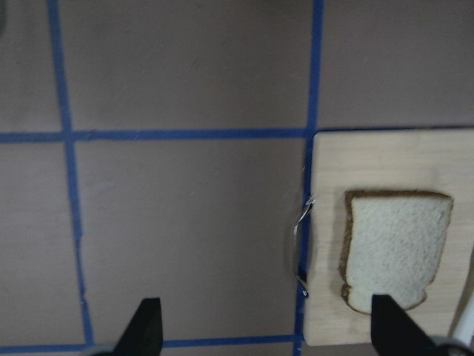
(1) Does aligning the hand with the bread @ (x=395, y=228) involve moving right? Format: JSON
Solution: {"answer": true}
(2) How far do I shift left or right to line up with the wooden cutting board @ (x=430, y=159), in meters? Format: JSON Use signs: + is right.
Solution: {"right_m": 0.181}
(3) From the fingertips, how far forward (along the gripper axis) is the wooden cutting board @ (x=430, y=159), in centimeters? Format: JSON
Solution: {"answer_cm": 19.4}
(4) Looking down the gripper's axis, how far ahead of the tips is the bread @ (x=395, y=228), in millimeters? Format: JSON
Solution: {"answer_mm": 184}
